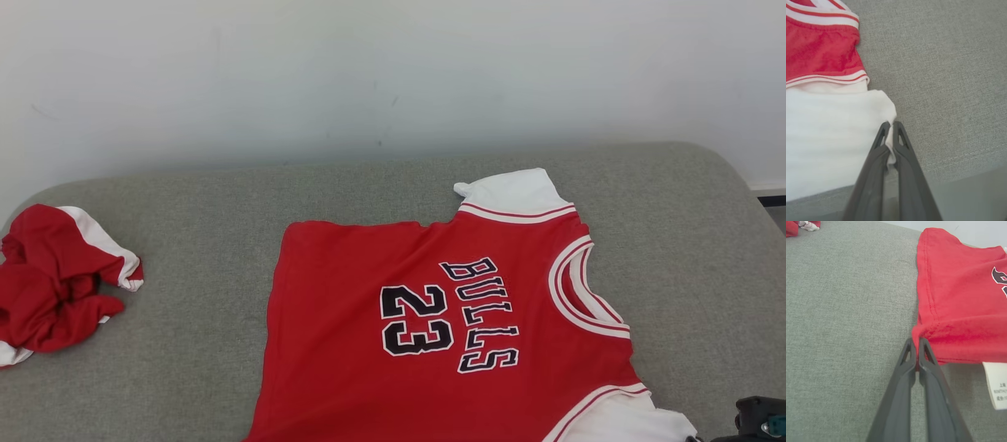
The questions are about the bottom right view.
Input: Figure out whether the spot at pixel [795, 357] or the spot at pixel [879, 267] is nearer the camera. Answer in a sentence.
Output: Between the spot at pixel [879, 267] and the spot at pixel [795, 357], the one that comes first in depth is the spot at pixel [795, 357].
Input: does the spot at pixel [914, 315] sit further than 4 in away from the lens
(yes/no)
Output: Yes
Input: Please determine whether the spot at pixel [991, 431] is closer to the camera than the spot at pixel [830, 288]. (yes/no)
Output: Yes
Input: From the camera, how far is the spot at pixel [853, 300]? No need to be exact. Answer in a sentence.
Output: Along the camera's viewing axis, the spot at pixel [853, 300] is 7 in out.
Input: distance from camera to the spot at pixel [809, 234]? No need to be exact. Answer in a sentence.
Output: From the viewpoint of this photo, the spot at pixel [809, 234] is 10 in away.
Input: Tell me how far it is between the spot at pixel [991, 431] and the spot at pixel [853, 300]. No need to be exact. Answer in a sentence.
Output: The straight-line distance between the spot at pixel [991, 431] and the spot at pixel [853, 300] is 7 in.
